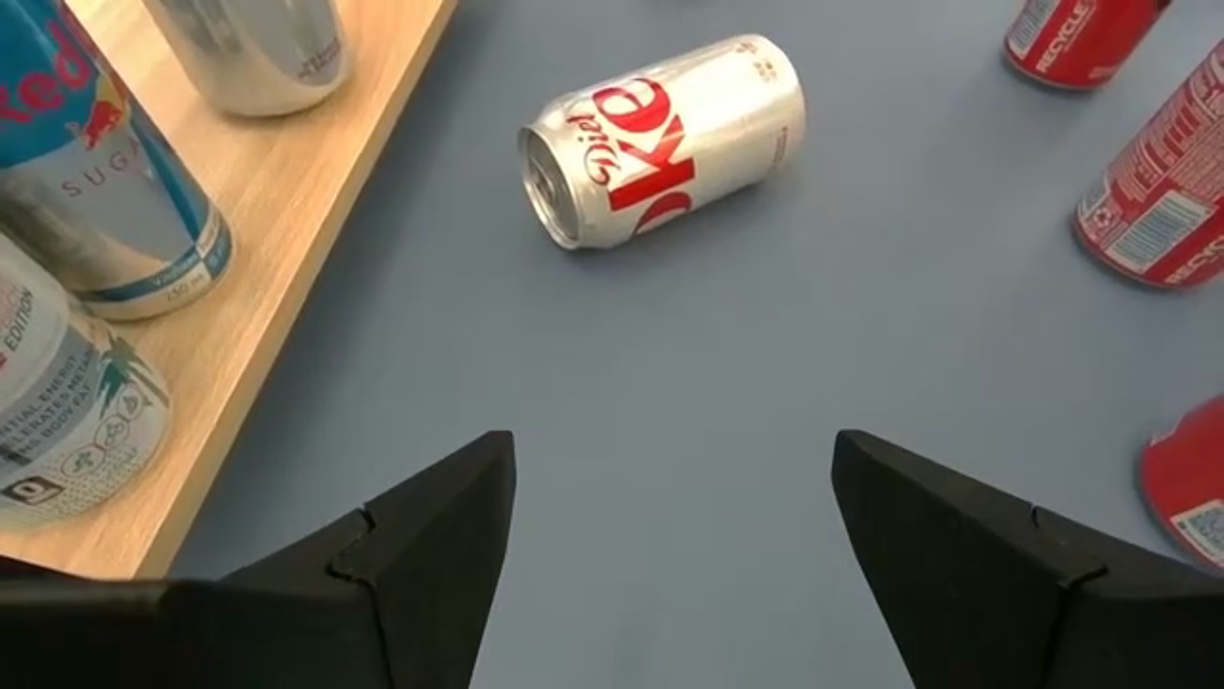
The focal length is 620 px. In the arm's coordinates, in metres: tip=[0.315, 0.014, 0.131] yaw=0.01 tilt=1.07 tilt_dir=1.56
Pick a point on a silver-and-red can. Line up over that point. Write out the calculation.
Silver-and-red can: at (1073, 37)
Going straight down, the gripper lands at: (634, 647)
Offset right in the picture ≈ 0.242 m
Offset up in the picture ≈ 0.296 m
Picture right, in the arm's axes = (cos(yaw), sin(yaw)) = (cos(0.01), sin(0.01)) = (1.000, 0.010)
Picture up, in the arm's axes = (-sin(yaw), cos(yaw)) = (-0.010, 1.000)
Move = offset right × picture right + offset up × picture up = 0.242 × (1.000, 0.010) + 0.296 × (-0.010, 1.000) = (0.239, 0.298) m
Goal = tip + move = (0.315, 0.014) + (0.239, 0.298) = (0.554, 0.312) m
Length of the move = √(0.239² + 0.298²) = 0.382 m
Already lined up (within 0.02 m)? 0.382 ≥ 0.02, so no
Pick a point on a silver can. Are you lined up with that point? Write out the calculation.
Silver can: at (261, 54)
Going straight down, the gripper lands at: (634, 647)
Offset right in the picture ≈ -0.141 m
Offset up in the picture ≈ 0.173 m
Picture right, in the arm's axes = (cos(yaw), sin(yaw)) = (cos(0.01), sin(0.01)) = (1.000, 0.010)
Picture up, in the arm's axes = (-sin(yaw), cos(yaw)) = (-0.010, 1.000)
Move = offset right × picture right + offset up × picture up = -0.141 × (1.000, 0.010) + 0.173 × (-0.010, 1.000) = (-0.143, 0.172) m
Goal = tip + move = (0.315, 0.014) + (-0.143, 0.172) = (0.172, 0.186) m
Length of the move = √((-0.143)² + 0.172²) = 0.224 m
Lined up (within 0.02 m)? 0.224 ≥ 0.02, so no
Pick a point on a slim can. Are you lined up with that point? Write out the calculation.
Slim can: at (108, 209)
Going straight down, the gripper lands at: (634, 647)
Offset right in the picture ≈ -0.145 m
Offset up in the picture ≈ 0.077 m
Picture right, in the arm's axes = (cos(yaw), sin(yaw)) = (cos(0.01), sin(0.01)) = (1.000, 0.010)
Picture up, in the arm's axes = (-sin(yaw), cos(yaw)) = (-0.010, 1.000)
Move = offset right × picture right + offset up × picture up = -0.145 × (1.000, 0.010) + 0.077 × (-0.010, 1.000) = (-0.146, 0.076) m
Goal = tip + move = (0.315, 0.014) + (-0.146, 0.076) = (0.169, 0.090) m
Length of the move = √((-0.146)² + 0.076²) = 0.165 m
Lined up (within 0.02 m)? 0.165 ≥ 0.02, so no
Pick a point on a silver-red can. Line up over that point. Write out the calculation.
Silver-red can: at (677, 133)
Going straight down, the gripper lands at: (634, 647)
Offset right in the picture ≈ 0.015 m
Offset up in the picture ≈ 0.166 m
Picture right, in the arm's axes = (cos(yaw), sin(yaw)) = (cos(0.01), sin(0.01)) = (1.000, 0.010)
Picture up, in the arm's axes = (-sin(yaw), cos(yaw)) = (-0.010, 1.000)
Move = offset right × picture right + offset up × picture up = 0.015 × (1.000, 0.010) + 0.166 × (-0.010, 1.000) = (0.013, 0.166) m
Goal = tip + move = (0.315, 0.014) + (0.013, 0.166) = (0.328, 0.180) m
Length of the move = √(0.013² + 0.166²) = 0.167 m
Already lined up (within 0.02 m)? 0.167 ≥ 0.02, so no
